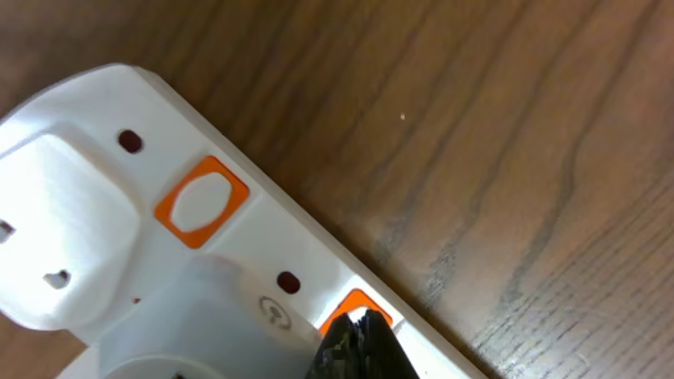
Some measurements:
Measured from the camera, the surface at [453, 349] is 13.1 cm away.
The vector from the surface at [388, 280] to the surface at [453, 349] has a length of 3.0 cm.
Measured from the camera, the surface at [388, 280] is 13.5 cm away.
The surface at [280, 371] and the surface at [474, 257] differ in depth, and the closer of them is the surface at [280, 371].
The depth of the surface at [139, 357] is 7.9 cm.
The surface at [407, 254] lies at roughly 13.4 cm from the camera.
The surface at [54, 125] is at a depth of 10.6 cm.
